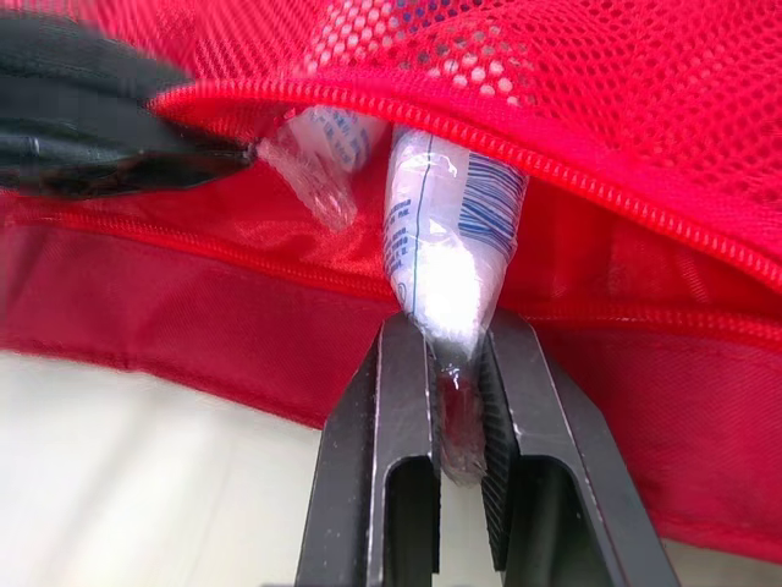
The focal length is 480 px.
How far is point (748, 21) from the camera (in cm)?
9.7
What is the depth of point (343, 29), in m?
0.09
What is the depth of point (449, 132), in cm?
7.7
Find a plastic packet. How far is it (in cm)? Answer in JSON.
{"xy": [321, 146], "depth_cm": 9.4}
